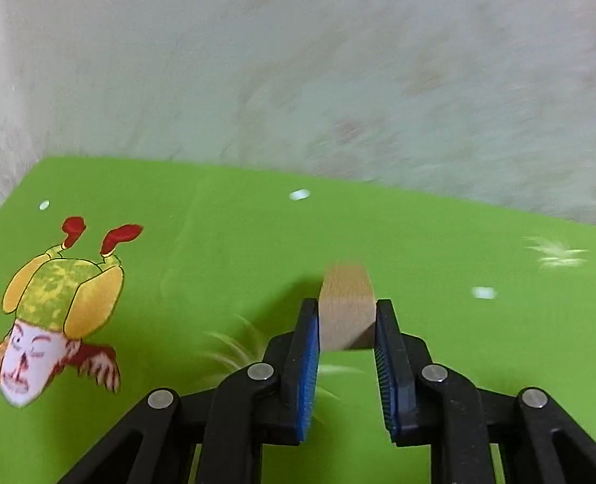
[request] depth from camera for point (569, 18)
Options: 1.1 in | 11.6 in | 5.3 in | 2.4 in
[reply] 5.3 in
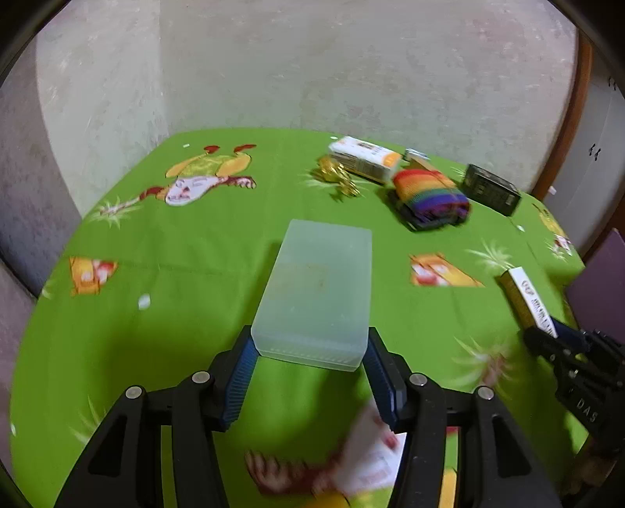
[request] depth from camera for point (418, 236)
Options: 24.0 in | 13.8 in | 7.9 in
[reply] 7.9 in
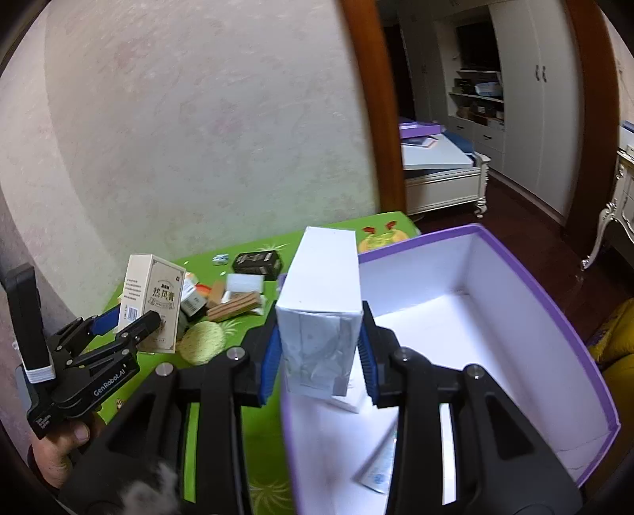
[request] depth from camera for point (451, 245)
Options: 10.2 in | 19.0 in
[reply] 10.2 in
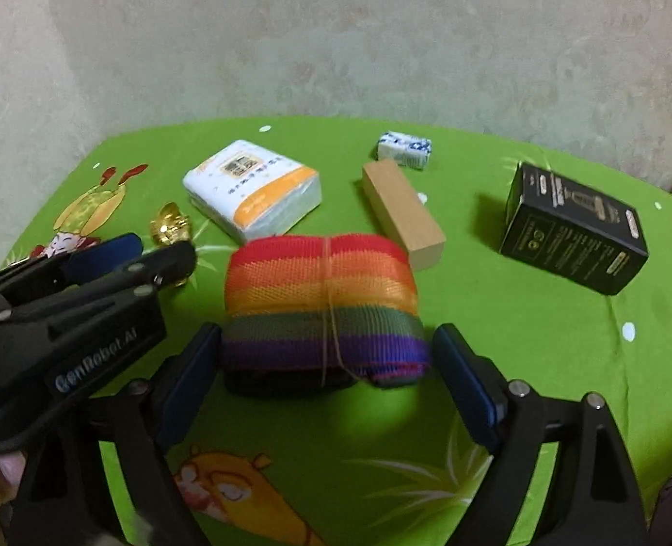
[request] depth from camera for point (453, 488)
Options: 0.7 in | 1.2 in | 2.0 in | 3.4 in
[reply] 3.4 in
